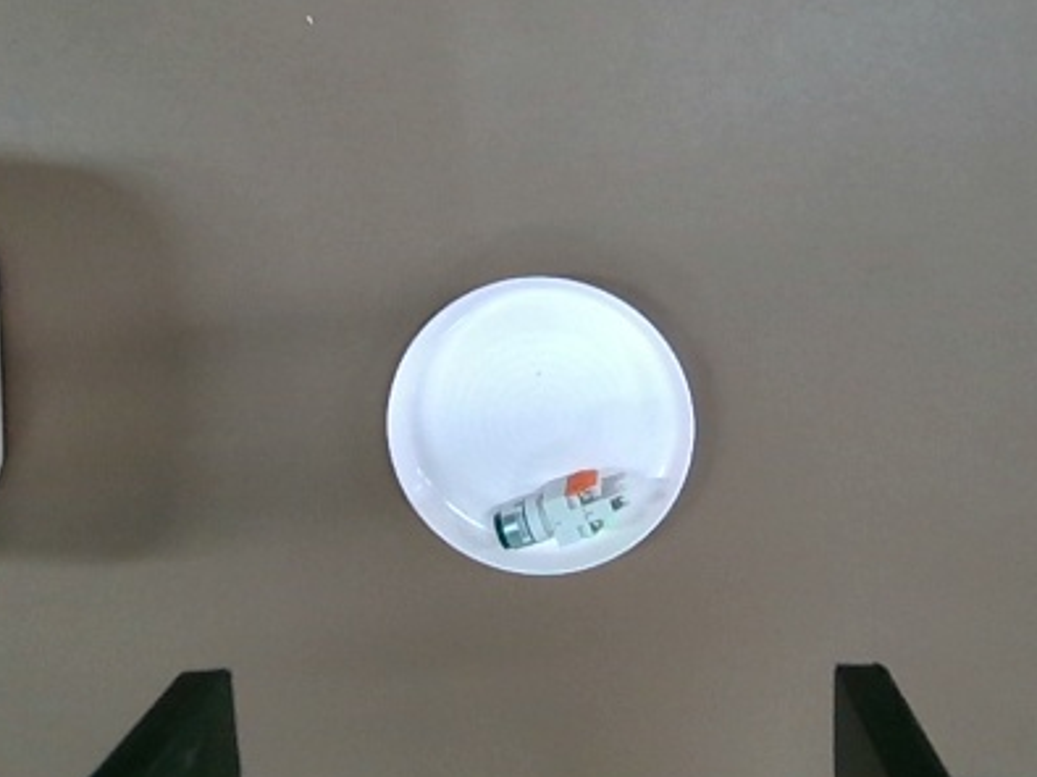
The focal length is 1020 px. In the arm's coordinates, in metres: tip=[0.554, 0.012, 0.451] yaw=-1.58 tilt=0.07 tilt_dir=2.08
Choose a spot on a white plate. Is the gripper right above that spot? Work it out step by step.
White plate: at (534, 381)
Spot straight below the gripper: (623, 302)
Error right in the picture ≈ -0.054 m
Error up in the picture ≈ -0.047 m
Picture right, in the arm's axes = (cos(yaw), sin(yaw)) = (cos(-1.58), sin(-1.58)) = (-0.009, -1.000)
Picture up, in the arm's axes = (-sin(yaw), cos(yaw)) = (1.000, -0.009)
Move = error right * picture right + error up * picture up = -0.054 * (-0.009, -1.000) + (-0.047) * (1.000, -0.009) = (-0.047, 0.054) m
Target = tip + move = (0.554, 0.012) + (-0.047, 0.054) = (0.507, 0.066) m
Length of the move = sqrt((-0.047)^2 + 0.054^2) = 0.072 m
Lined up (within 0.02 m)? 0.072 >= 0.02, so no
